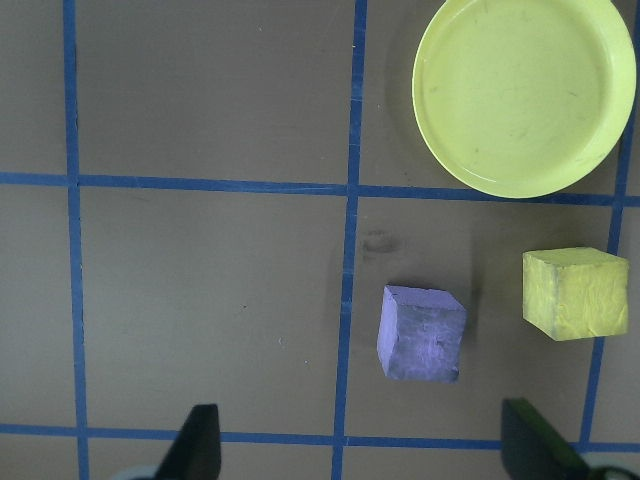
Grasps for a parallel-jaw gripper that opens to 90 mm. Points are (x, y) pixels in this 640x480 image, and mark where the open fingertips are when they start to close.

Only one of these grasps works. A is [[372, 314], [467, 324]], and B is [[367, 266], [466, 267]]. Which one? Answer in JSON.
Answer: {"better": "A", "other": "misses"}

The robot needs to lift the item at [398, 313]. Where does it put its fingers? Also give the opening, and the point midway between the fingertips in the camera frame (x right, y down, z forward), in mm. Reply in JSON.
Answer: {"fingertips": [[367, 337], [464, 335]], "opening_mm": 84, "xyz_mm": [80, 84, 401]}

